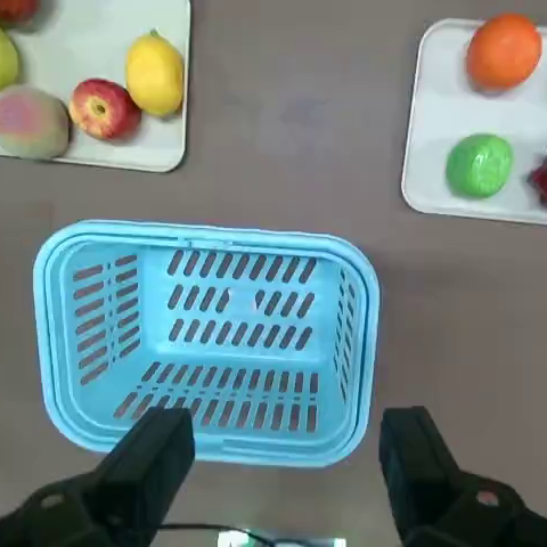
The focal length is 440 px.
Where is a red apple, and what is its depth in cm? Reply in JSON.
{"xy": [105, 108], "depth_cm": 48.8}
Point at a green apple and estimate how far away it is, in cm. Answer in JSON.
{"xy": [478, 163], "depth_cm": 47.8}
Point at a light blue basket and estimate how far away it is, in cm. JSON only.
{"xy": [207, 342], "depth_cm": 60.3}
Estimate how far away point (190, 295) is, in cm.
58.8
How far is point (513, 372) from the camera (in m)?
0.599
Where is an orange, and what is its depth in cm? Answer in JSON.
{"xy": [504, 51], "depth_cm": 45.0}
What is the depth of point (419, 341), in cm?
59.4
